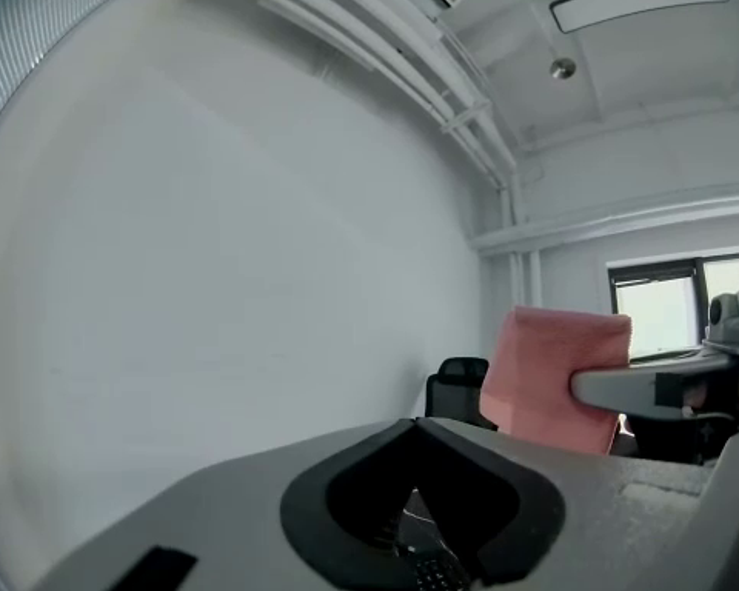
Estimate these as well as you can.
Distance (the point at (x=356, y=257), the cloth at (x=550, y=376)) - 1.15 m
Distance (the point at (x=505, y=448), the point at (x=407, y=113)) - 2.26 m
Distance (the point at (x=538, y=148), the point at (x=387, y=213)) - 1.89 m
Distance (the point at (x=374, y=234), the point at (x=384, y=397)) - 0.92 m
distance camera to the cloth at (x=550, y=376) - 0.13 m
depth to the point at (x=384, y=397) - 1.21 m
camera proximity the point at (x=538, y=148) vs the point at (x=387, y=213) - the point at (x=387, y=213)
